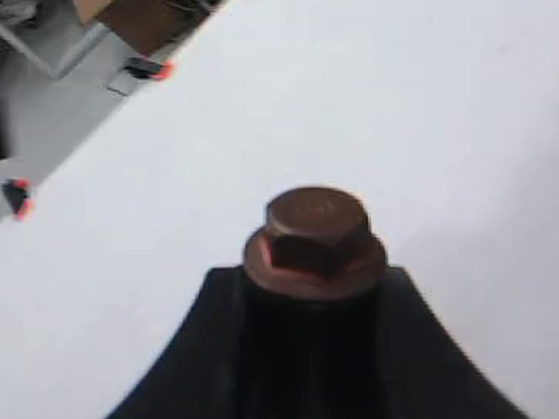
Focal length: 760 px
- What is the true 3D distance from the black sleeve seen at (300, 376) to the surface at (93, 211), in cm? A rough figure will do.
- about 51 cm
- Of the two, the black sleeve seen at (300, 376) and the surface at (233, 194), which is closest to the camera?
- the black sleeve seen at (300, 376)
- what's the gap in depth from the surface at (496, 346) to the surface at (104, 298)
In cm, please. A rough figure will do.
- about 20 cm
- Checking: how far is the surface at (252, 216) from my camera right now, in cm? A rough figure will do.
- about 47 cm
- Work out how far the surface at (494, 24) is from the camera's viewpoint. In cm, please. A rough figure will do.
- about 43 cm
